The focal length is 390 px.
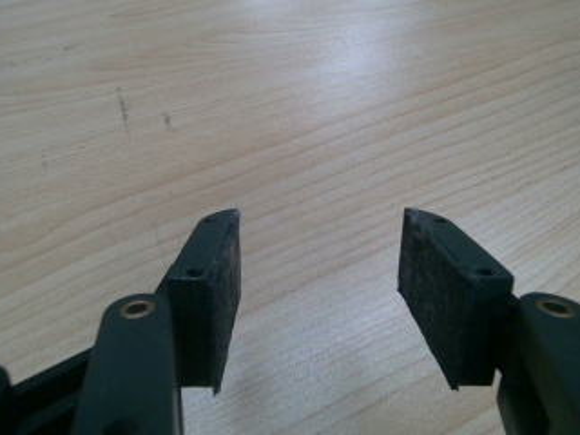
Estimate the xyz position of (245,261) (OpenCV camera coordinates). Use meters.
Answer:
(-0.018, 0.018, 0.161)

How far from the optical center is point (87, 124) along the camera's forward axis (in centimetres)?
20.5

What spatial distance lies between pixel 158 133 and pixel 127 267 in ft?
0.25

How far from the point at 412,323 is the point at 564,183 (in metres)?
0.11

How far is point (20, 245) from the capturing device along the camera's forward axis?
0.535ft

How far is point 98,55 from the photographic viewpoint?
0.785 feet

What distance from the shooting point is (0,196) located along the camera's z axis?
0.583ft

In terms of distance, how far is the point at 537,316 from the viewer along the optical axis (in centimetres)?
6.6

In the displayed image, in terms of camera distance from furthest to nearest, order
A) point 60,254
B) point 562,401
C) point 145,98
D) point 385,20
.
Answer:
point 385,20
point 145,98
point 60,254
point 562,401

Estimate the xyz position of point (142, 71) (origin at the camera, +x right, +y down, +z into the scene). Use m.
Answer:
(-0.088, -0.087, 0.231)

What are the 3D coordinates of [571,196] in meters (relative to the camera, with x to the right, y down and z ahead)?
(0.129, -0.010, 0.182)

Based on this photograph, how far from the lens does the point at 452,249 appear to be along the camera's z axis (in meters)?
0.08

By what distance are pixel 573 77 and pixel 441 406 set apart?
0.21 meters

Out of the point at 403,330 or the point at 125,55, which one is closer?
the point at 403,330

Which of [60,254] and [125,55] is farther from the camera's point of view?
[125,55]

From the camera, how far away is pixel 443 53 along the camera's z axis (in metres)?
0.24

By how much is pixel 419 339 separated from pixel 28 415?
4.83 inches

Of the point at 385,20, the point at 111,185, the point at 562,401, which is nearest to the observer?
the point at 562,401

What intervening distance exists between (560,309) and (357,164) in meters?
0.13

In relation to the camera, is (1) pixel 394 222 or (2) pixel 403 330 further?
(1) pixel 394 222

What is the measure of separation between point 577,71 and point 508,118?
0.07m

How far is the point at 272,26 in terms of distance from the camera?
0.26 meters

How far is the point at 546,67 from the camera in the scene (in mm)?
237
